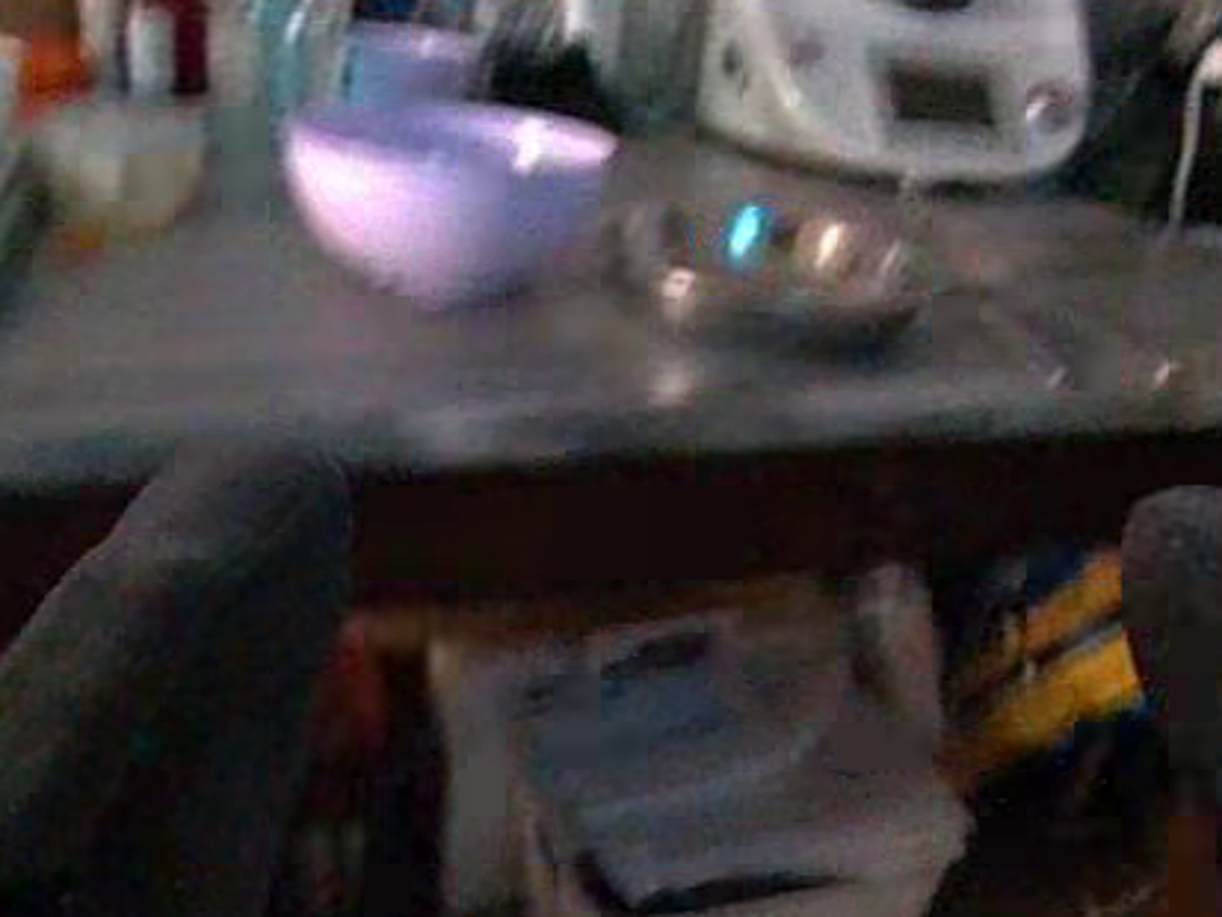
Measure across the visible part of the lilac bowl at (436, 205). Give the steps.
Actual span: about 12.3 cm
Edge pixels: (297, 205), (596, 205)
Span in pixels = 596 - 297 = 299 px
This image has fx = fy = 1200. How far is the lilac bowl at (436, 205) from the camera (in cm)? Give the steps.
Distance = focal length * actual span / span in pixels = 1200 * 12.3 / 299 = 49.4 cm
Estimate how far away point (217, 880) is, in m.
0.075
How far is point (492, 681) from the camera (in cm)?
100.4
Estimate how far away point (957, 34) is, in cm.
91.2
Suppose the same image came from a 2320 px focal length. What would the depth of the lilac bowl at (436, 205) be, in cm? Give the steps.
Distance = focal length * actual span / span in pixels = 2320 * 12.3 / 299 = 95.4 cm
